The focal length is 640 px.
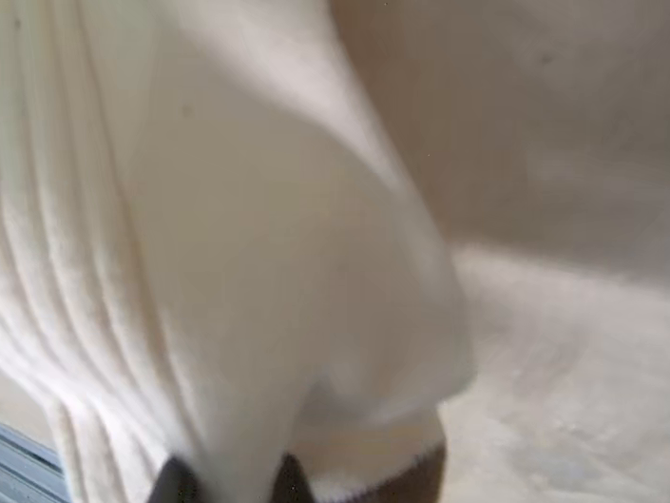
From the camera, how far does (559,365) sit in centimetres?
12.3

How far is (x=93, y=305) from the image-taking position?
0.289 feet

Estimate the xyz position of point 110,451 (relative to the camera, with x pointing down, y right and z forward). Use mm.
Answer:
(29, -36, 103)

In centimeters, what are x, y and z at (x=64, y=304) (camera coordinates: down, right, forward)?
(0.7, -3.9, 8.9)

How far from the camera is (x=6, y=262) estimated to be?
0.089m

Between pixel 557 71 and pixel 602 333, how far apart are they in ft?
0.147

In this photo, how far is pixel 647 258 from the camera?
10.3 cm

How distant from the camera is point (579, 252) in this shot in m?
0.106

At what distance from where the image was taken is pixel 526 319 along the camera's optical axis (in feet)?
0.392

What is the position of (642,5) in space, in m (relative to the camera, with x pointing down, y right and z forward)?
(-0.028, 0.036, 0.080)

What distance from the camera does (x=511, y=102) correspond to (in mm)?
94

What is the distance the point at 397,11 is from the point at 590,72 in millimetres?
26

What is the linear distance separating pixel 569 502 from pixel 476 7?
99 millimetres

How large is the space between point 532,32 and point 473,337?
5.8cm

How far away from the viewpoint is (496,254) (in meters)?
0.113

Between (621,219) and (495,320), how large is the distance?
0.098 ft

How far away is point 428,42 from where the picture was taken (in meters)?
0.091
